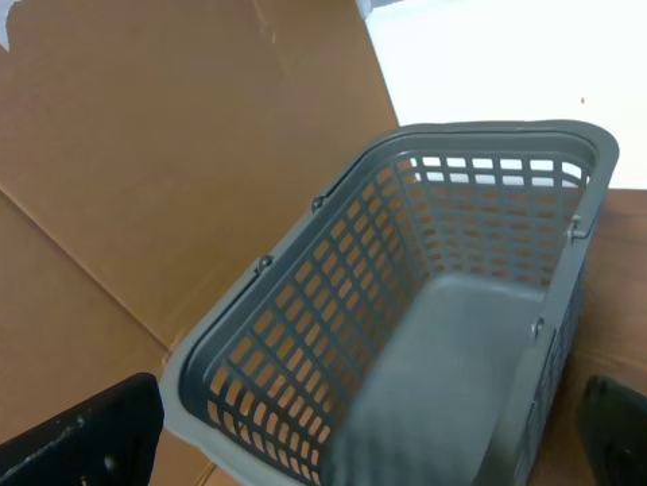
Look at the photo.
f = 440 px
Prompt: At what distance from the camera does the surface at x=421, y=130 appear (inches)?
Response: 20.7

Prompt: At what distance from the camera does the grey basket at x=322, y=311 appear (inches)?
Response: 20.3

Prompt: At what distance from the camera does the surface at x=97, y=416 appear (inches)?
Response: 3.2

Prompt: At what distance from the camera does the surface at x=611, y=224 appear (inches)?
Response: 25.7

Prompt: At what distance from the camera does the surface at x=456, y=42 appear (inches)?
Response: 27.3

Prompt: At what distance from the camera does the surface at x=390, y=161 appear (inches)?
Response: 21.9

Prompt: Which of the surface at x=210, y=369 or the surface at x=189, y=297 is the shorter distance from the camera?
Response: surface at x=210, y=369

